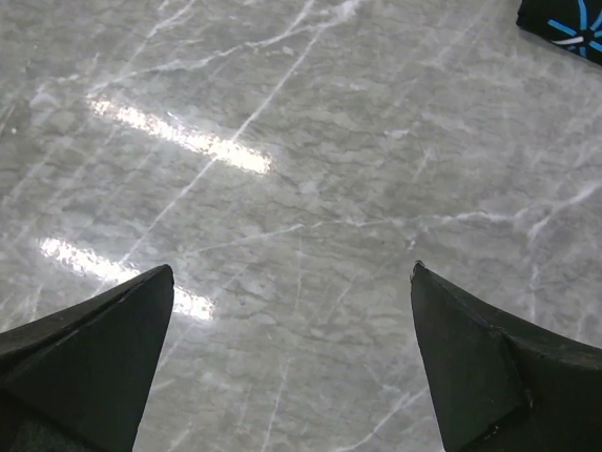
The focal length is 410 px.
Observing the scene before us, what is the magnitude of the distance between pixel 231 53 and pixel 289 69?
0.048 metres

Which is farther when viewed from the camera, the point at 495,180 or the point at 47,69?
the point at 47,69

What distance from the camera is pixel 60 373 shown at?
8.3cm

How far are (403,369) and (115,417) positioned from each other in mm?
241

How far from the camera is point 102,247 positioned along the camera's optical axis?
1.069 ft

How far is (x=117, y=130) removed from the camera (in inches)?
12.87

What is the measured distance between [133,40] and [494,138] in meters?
0.289

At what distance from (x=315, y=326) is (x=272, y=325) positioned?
33 millimetres

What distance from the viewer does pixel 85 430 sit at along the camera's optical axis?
92 mm

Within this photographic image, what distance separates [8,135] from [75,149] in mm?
59

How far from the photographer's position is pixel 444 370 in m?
0.112

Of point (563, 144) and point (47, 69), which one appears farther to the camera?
point (47, 69)

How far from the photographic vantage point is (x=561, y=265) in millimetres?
297

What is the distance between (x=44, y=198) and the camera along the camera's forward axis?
1.085 feet

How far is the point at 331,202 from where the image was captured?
31.1cm

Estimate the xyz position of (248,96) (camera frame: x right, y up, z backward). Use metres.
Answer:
(-0.040, 0.100, -0.319)

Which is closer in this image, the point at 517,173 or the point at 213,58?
the point at 517,173

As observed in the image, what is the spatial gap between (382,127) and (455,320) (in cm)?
22.9

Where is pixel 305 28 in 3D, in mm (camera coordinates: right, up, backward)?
(3, 151, -316)

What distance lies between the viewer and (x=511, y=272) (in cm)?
30.0

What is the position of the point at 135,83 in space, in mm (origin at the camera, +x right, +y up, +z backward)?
(-131, 113, -326)
